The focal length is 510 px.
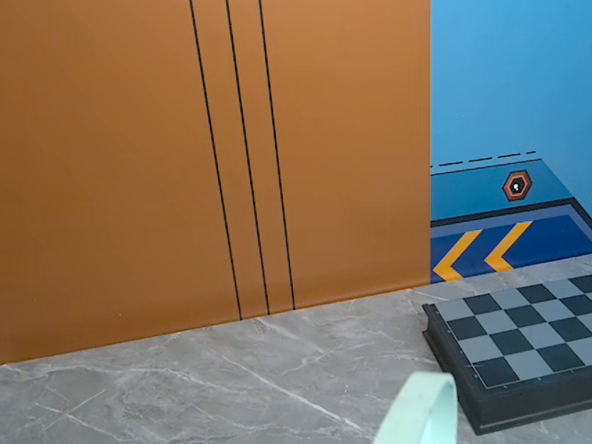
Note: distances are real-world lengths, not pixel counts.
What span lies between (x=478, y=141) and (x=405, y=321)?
249 mm

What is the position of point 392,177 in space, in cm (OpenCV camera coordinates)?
(13.1, -5.7, 66.8)

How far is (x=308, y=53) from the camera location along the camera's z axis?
0.597 meters

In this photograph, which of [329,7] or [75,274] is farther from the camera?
[75,274]

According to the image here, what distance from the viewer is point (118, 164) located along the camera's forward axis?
2.040 feet

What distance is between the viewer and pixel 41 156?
24.00 inches

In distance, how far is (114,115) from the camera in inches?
23.68

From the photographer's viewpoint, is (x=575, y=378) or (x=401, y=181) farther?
(x=401, y=181)

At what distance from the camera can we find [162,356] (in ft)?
2.100

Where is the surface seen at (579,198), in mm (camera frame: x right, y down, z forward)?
(435, -34, 722)

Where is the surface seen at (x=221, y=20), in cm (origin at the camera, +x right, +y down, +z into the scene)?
(-7.7, -20.9, 57.5)

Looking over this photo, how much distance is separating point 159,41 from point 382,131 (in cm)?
27.5

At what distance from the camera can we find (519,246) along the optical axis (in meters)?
0.736

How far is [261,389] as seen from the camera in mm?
566

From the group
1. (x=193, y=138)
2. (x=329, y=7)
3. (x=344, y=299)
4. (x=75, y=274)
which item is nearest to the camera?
(x=329, y=7)

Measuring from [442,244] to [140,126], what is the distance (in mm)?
424

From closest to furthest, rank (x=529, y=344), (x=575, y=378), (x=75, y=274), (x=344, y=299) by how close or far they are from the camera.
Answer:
1. (x=575, y=378)
2. (x=529, y=344)
3. (x=75, y=274)
4. (x=344, y=299)

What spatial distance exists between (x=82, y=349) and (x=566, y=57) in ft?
2.403

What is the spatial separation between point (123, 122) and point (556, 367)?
52.5 centimetres

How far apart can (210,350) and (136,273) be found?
132mm

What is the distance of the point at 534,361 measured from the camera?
0.487 meters

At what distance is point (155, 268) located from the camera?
26.55 inches

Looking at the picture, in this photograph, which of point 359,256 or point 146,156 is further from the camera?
point 359,256
